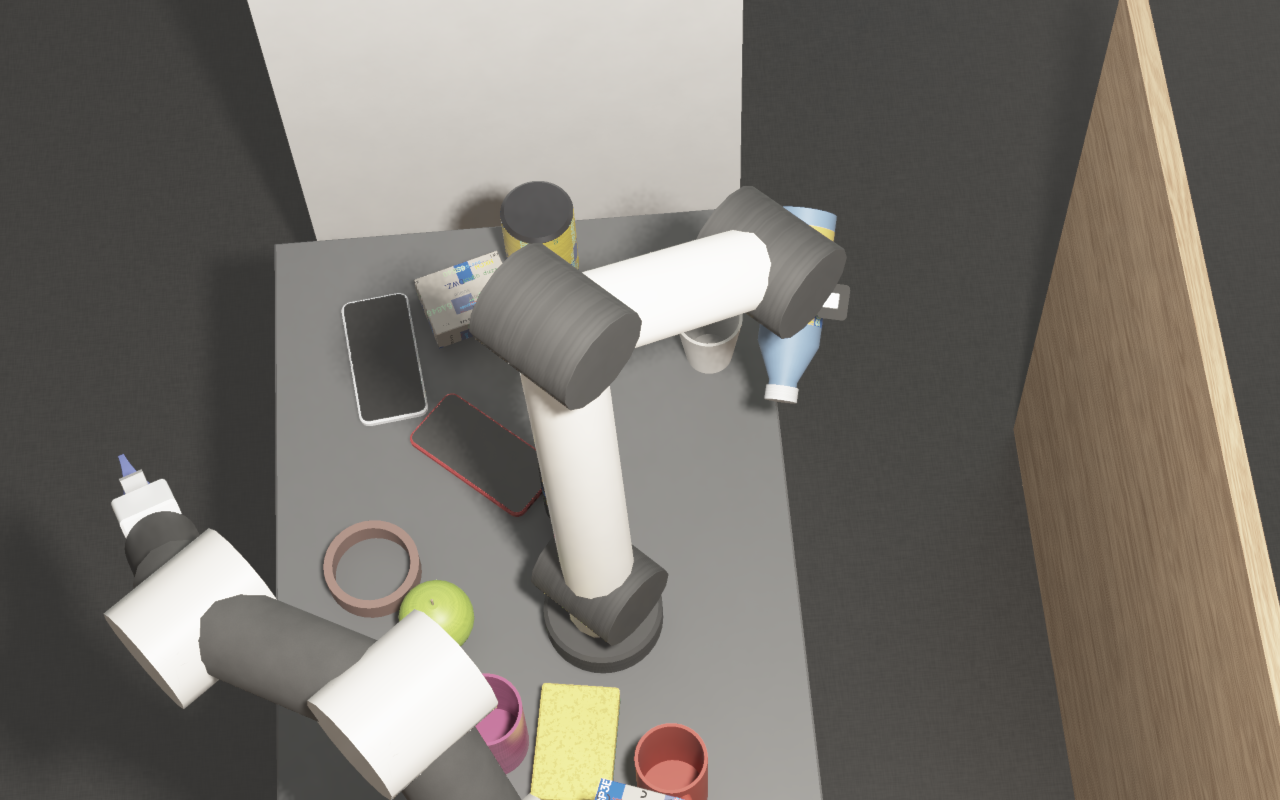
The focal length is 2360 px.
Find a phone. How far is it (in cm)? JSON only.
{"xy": [384, 359], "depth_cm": 240.5}
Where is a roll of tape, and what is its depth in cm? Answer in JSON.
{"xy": [358, 536], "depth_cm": 231.0}
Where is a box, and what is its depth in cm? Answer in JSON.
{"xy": [454, 296], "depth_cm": 241.3}
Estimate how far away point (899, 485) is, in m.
3.001
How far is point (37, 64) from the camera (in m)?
3.344
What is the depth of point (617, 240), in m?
2.472
